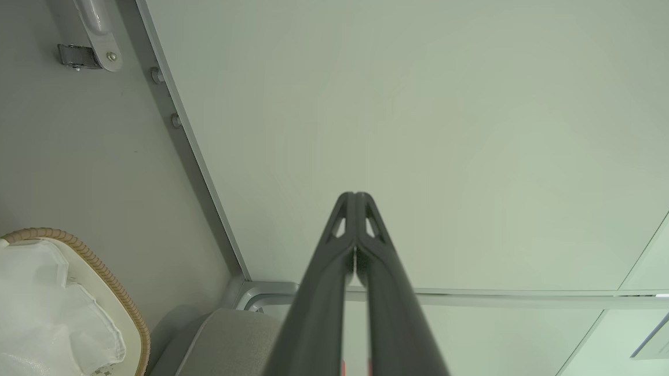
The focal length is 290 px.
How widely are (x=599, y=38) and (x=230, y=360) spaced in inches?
36.23

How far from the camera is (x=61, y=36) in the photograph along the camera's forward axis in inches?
17.66

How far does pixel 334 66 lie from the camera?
1.769ft

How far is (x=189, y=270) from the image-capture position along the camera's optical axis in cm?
75.5

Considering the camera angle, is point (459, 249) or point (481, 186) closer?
point (481, 186)

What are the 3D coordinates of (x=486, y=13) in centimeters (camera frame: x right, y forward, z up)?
(25.4, 44.7, 29.2)

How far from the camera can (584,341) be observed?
864 millimetres

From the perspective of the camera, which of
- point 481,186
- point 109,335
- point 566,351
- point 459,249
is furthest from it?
point 566,351

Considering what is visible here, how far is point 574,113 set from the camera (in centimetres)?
50.4

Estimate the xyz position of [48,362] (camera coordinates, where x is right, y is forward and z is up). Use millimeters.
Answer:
(-393, 374, -240)

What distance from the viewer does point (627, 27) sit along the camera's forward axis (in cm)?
41.8

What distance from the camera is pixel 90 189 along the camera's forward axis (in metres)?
0.50

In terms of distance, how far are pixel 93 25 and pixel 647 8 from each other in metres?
0.88

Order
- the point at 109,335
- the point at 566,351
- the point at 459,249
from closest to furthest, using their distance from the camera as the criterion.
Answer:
the point at 109,335
the point at 459,249
the point at 566,351

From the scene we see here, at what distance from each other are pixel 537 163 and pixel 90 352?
2.855ft

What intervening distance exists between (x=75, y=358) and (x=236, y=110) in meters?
0.50

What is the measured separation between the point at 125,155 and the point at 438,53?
2.106 feet

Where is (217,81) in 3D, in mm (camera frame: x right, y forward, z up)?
(-241, 587, 222)

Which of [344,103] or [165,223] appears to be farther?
[165,223]

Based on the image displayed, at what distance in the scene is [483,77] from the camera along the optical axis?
501mm

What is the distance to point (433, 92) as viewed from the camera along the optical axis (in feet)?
1.75

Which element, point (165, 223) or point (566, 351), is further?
point (566, 351)

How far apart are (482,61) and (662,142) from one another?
1.342ft
